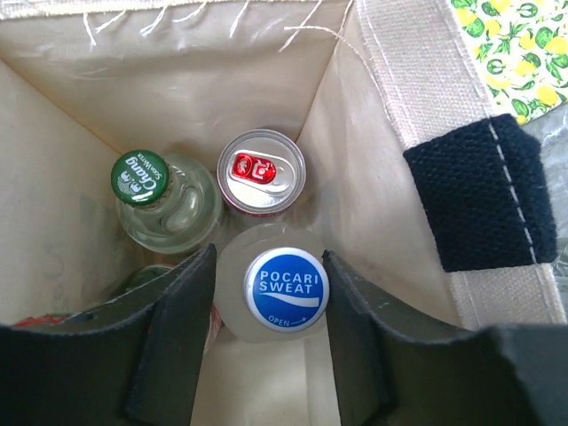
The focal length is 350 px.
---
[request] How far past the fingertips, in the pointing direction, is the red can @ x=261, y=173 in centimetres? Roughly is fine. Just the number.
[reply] 7
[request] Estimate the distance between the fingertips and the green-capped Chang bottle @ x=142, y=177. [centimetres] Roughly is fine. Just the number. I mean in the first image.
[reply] 7
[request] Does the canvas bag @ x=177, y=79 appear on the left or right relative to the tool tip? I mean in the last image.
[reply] left
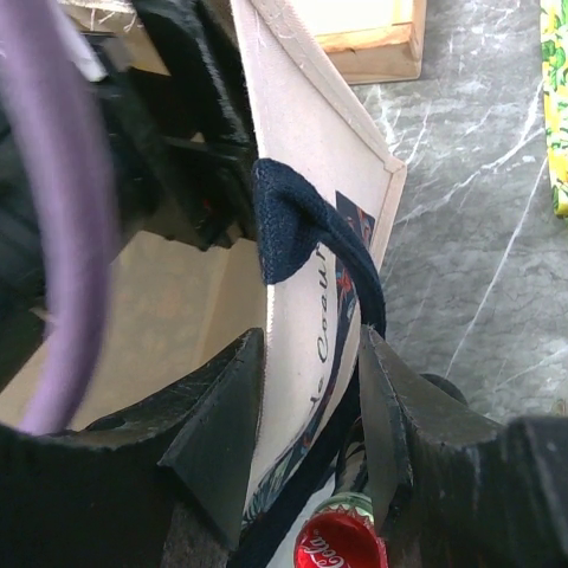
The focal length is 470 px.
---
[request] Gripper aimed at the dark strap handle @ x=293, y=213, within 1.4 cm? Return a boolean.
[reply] false
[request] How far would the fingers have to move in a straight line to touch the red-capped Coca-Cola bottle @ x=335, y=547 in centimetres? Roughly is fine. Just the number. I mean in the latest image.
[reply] 6
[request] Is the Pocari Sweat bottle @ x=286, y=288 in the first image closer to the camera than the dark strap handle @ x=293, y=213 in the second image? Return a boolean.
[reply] true
